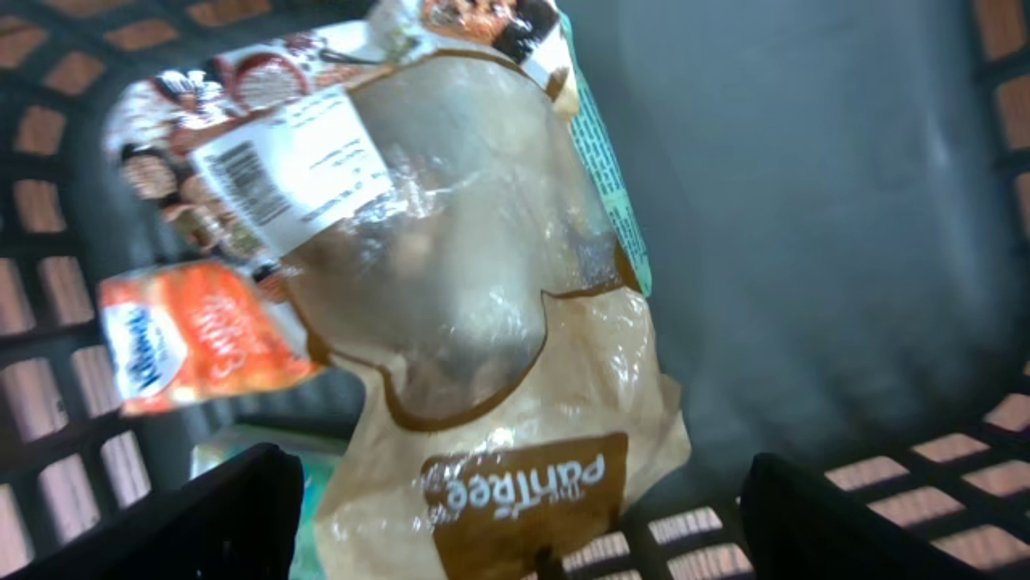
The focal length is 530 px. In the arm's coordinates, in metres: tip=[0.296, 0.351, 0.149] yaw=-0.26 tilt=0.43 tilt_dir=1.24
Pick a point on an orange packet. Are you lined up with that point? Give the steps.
Orange packet: at (201, 352)
Going straight down, the gripper lands at: (507, 390)
Offset right in the image ~ -0.112 m
Offset up in the image ~ 0.009 m
Image right, in the arm's axes = (cos(yaw), sin(yaw)) = (cos(-0.26), sin(-0.26)) = (0.966, -0.257)
Image up, in the arm's axes = (-sin(yaw), cos(yaw)) = (0.257, 0.966)
Move = offset right * image right + offset up * image up = -0.112 * (0.966, -0.257) + 0.009 * (0.257, 0.966) = (-0.106, 0.037) m
Goal = tip + move = (0.296, 0.351) + (-0.106, 0.037) = (0.190, 0.388) m
Length of the move = sqrt((-0.106)**2 + 0.037**2) = 0.112 m
Lined up (within 0.02 m)? 0.112 >= 0.02, so no
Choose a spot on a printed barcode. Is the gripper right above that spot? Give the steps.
Printed barcode: at (259, 198)
Going straight down, the gripper lands at: (507, 390)
Offset right in the image ~ -0.074 m
Offset up in the image ~ 0.059 m
Image right, in the arm's axes = (cos(yaw), sin(yaw)) = (cos(-0.26), sin(-0.26)) = (0.966, -0.257)
Image up, in the arm's axes = (-sin(yaw), cos(yaw)) = (0.257, 0.966)
Move = offset right * image right + offset up * image up = -0.074 * (0.966, -0.257) + 0.059 * (0.257, 0.966) = (-0.056, 0.076) m
Goal = tip + move = (0.296, 0.351) + (-0.056, 0.076) = (0.240, 0.427) m
Length of the move = sqrt((-0.056)**2 + 0.076**2) = 0.094 m
Lined up (within 0.02 m)? 0.094 >= 0.02, so no
